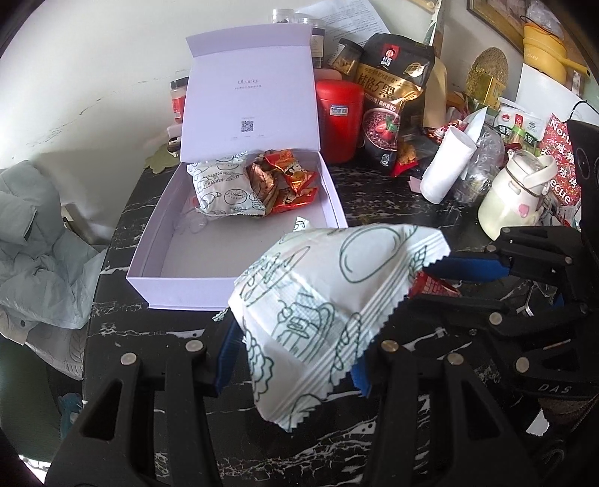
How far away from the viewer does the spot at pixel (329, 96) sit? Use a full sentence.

The scene depth at the spot at pixel (329, 96) is 322mm.

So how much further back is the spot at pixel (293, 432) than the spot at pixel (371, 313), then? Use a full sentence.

Along the optical axis, the spot at pixel (293, 432) is offset behind the spot at pixel (371, 313) by 79mm.

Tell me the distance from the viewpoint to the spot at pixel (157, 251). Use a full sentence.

The spot at pixel (157, 251) appears at a camera distance of 246mm.

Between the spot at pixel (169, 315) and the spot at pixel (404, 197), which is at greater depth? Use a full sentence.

Depth comparison of the spot at pixel (169, 315) and the spot at pixel (404, 197): the farther is the spot at pixel (404, 197).

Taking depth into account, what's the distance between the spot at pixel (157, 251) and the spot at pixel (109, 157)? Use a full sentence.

The Euclidean distance from the spot at pixel (157, 251) to the spot at pixel (109, 157) measures 503mm.

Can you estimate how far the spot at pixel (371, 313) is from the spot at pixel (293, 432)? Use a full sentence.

The straight-line distance between the spot at pixel (293, 432) and the spot at pixel (371, 313) is 163mm.

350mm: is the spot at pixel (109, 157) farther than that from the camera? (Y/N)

Y

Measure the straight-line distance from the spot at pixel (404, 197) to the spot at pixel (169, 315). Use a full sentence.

The 3D distance between the spot at pixel (404, 197) and the spot at pixel (169, 315) comes to 391mm.

